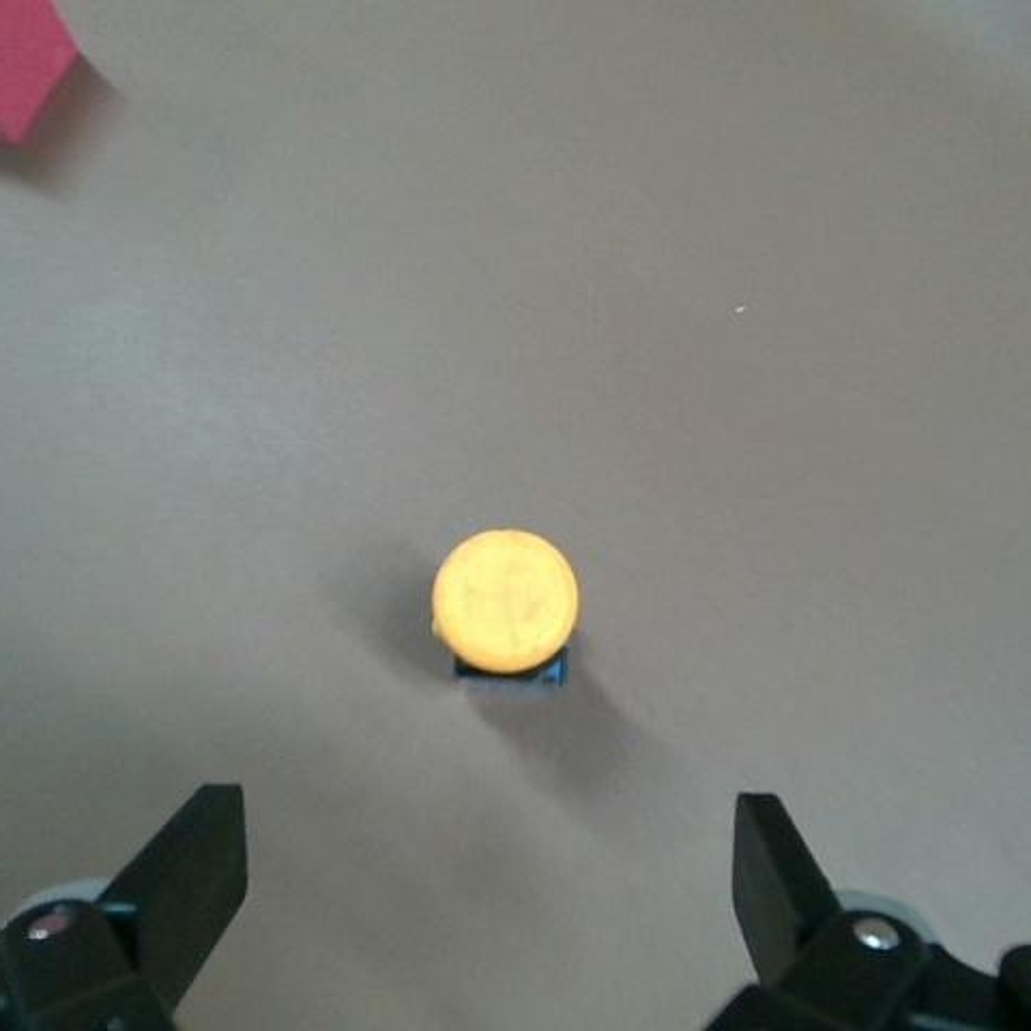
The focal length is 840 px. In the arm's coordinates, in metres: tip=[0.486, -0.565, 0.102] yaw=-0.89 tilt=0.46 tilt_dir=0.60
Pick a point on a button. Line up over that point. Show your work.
Button: pixel (505, 600)
Going straight down, the gripper lands at: (501, 842)
Gap right in the picture ≈ 0.002 m
Gap up in the picture ≈ 0.059 m
Picture right, in the arm's axes = (cos(yaw), sin(yaw)) = (cos(-0.89), sin(-0.89)) = (0.629, -0.777)
Picture up, in the arm's axes = (-sin(yaw), cos(yaw)) = (0.777, 0.629)
Move = gap right × picture right + gap up × picture up = 0.002 × (0.629, -0.777) + 0.059 × (0.777, 0.629) = (0.047, 0.036) m
Goal = tip + move = (0.486, -0.565) + (0.047, 0.036) = (0.533, -0.529) m
Distance to move = √(0.047² + 0.036²) = 0.059 m
Lined up already (within 0.02 m)? 0.059 ≥ 0.02, so no
